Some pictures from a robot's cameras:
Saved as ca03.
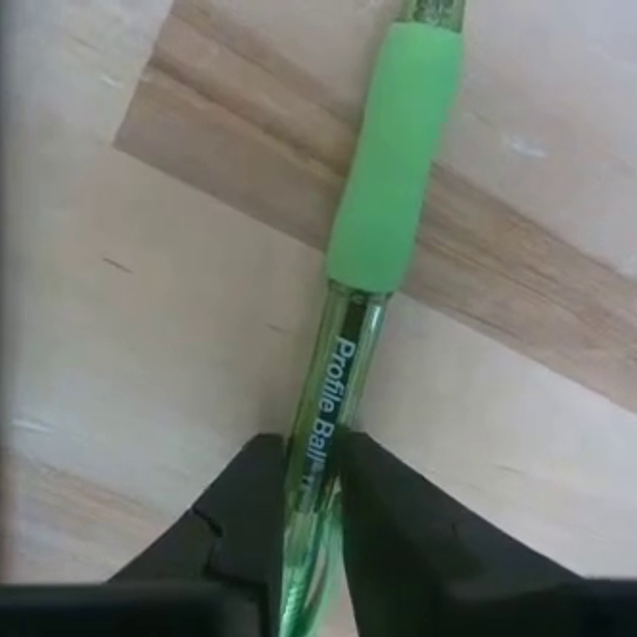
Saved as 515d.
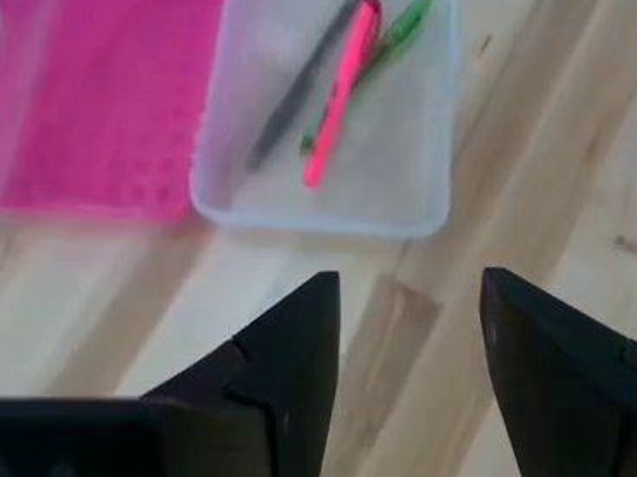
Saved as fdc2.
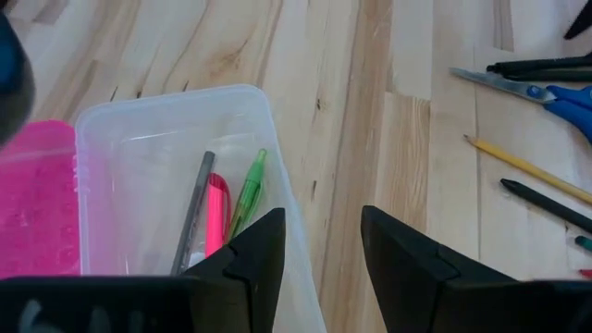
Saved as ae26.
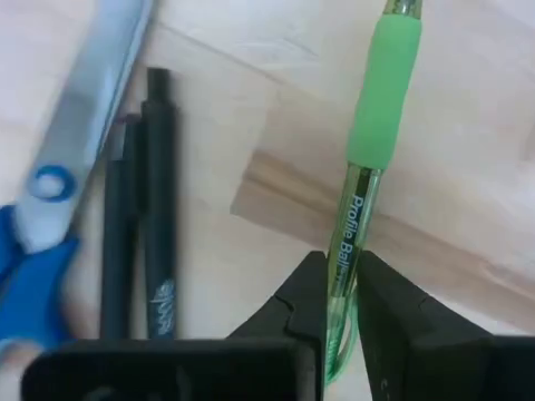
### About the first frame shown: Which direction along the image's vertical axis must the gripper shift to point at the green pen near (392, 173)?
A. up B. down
A

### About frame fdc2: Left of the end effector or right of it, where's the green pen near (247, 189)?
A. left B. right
A

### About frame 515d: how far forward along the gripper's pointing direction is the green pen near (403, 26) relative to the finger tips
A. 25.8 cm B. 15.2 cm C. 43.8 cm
A

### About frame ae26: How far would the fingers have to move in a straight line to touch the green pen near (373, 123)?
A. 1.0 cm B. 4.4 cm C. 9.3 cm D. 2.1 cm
B

